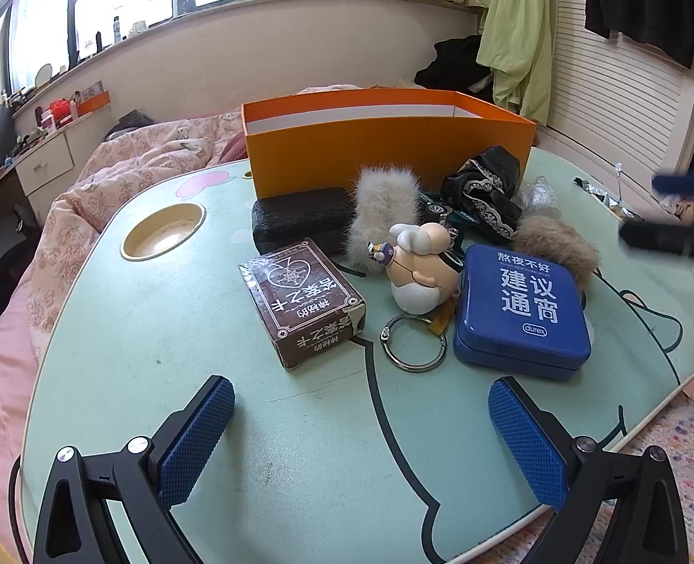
Operator: The black case @ column 300, row 219: how much farther than the small figurine @ column 418, row 274? A rough figure will do.
Robot: Roughly 0.03 metres farther from the camera.
Operator: Quick one: the spot at column 157, row 441 or the spot at column 188, row 217, which is farther out from the camera?
Robot: The spot at column 188, row 217 is farther.
Operator: From this vantage point, how far off is the brown card box @ column 303, row 303? A rough figure will do.
Robot: Close to 0.12 metres.
Operator: Say which is nearer to the lens: the blue tin @ column 522, row 303 or the spot at column 455, row 57.
Robot: Closer: the blue tin @ column 522, row 303
Operator: checking depth order, the open orange box @ column 386, row 146 or the green table @ column 263, row 456 nearer the camera?
Robot: Closer: the green table
